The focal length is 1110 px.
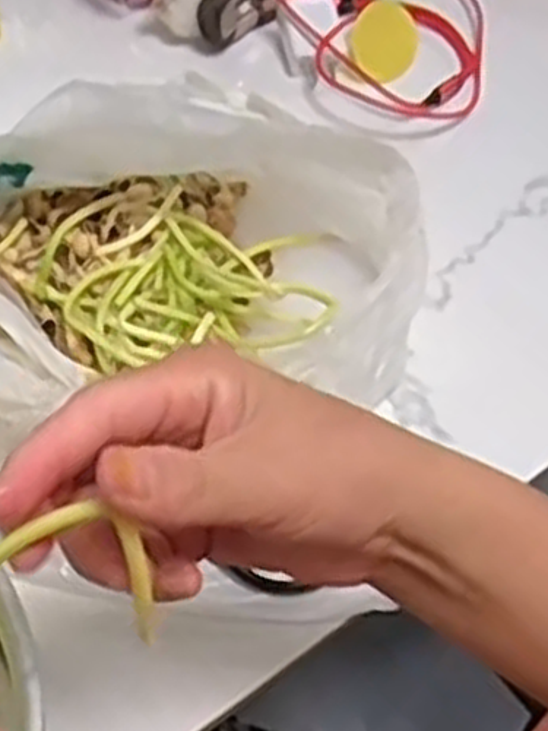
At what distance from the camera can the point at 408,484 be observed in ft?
1.06

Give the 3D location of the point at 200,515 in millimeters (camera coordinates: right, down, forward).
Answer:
(-19, 39, 293)

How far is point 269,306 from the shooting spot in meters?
0.57

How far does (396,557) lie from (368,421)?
1.72 inches

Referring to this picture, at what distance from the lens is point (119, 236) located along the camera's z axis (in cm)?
58.6

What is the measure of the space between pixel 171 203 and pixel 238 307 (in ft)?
0.26

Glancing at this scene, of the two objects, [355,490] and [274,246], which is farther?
[274,246]

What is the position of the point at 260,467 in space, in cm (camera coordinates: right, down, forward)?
(-0.4, 2.8, 30.5)

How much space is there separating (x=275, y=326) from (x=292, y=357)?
0.03 m

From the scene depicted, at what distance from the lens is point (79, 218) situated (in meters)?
0.59

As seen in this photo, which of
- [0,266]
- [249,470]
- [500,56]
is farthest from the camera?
[500,56]

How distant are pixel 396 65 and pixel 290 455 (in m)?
0.51

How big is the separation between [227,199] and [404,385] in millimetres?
153

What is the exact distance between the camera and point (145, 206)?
59.3cm

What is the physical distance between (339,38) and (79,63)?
18.7 cm

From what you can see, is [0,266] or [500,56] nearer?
[0,266]

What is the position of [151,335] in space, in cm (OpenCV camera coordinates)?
(-6.0, -1.5, 53.9)

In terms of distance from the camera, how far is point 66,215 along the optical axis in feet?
1.95

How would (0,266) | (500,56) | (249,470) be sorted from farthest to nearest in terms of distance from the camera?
(500,56) → (0,266) → (249,470)

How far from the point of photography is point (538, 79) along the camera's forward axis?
86.8cm

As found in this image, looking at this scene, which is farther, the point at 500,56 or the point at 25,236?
the point at 500,56

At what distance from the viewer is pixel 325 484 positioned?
0.31 meters

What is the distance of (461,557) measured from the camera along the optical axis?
340 millimetres
